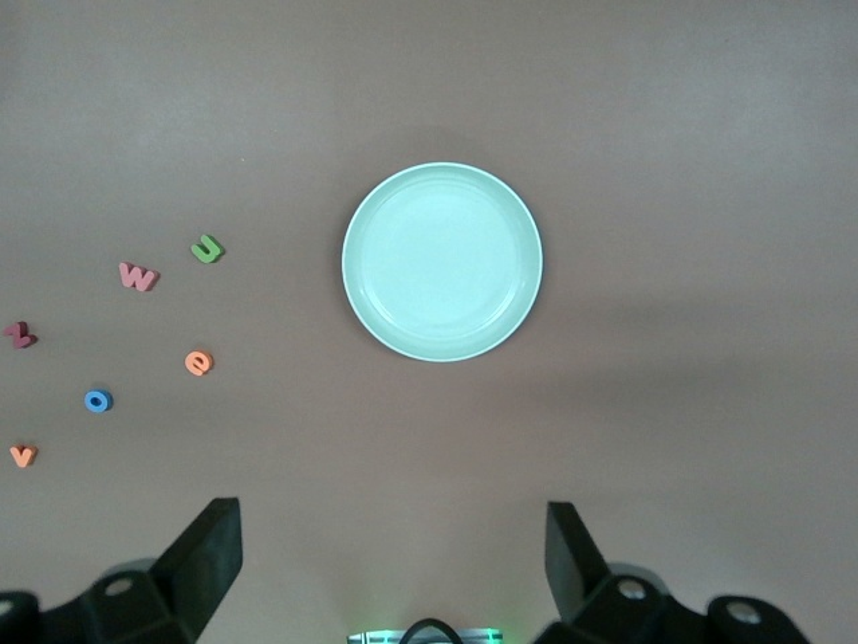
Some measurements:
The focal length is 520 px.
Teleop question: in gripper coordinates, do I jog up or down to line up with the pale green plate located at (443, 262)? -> up
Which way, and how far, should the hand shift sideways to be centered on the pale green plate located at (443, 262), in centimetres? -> right by 2.5 cm
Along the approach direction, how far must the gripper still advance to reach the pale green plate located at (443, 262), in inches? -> around 15.0 in
